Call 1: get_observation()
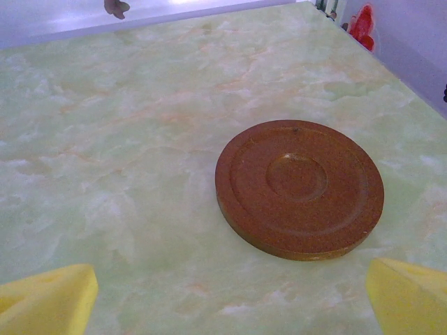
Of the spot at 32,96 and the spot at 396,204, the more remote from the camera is the spot at 32,96.
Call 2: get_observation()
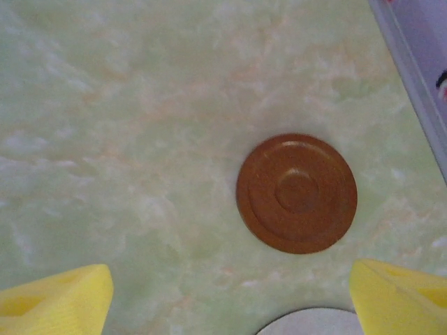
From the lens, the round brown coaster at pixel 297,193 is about 25 cm away.
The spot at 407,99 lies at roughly 28 cm from the camera.
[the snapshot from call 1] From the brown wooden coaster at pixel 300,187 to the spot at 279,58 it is 17 cm.
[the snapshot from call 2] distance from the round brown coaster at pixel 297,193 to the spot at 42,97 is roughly 27 cm
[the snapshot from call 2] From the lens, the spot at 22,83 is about 27 cm away.
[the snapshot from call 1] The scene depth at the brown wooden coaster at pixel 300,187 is 18 cm.
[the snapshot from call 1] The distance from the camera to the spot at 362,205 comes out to 17 cm.
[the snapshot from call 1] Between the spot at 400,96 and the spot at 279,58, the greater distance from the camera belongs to the spot at 279,58.
